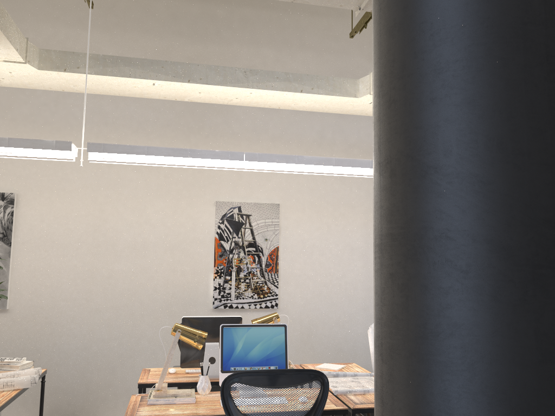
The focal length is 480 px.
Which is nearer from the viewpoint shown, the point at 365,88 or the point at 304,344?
the point at 365,88

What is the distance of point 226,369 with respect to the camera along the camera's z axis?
3.30 meters

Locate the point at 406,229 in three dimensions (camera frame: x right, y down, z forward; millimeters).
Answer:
(299, 32, 1113)

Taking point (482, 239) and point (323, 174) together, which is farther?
point (323, 174)

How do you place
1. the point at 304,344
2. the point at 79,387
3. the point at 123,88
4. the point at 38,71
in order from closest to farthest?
the point at 38,71 < the point at 123,88 < the point at 79,387 < the point at 304,344

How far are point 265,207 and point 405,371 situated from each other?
4416 millimetres

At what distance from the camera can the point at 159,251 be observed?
523 centimetres

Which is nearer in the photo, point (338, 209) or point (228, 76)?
point (228, 76)

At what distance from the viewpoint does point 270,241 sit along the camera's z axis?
17.8ft

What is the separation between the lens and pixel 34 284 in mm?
4947

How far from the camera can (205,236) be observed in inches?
210

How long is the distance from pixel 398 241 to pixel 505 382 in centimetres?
37

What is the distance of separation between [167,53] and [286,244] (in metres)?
2.56

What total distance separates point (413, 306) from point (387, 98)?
517 mm

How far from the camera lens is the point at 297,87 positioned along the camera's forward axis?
4.12 meters

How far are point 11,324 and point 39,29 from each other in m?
3.14

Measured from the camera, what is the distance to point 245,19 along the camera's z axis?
5684 millimetres

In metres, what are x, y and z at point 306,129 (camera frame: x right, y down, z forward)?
(0.34, -1.02, 5.70)

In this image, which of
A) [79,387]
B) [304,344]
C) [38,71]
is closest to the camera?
[38,71]

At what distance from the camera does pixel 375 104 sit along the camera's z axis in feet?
4.22

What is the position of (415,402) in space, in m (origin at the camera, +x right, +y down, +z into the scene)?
(0.31, 0.41, 1.06)

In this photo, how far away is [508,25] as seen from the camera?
41.0 inches

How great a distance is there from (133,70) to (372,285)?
3529 millimetres
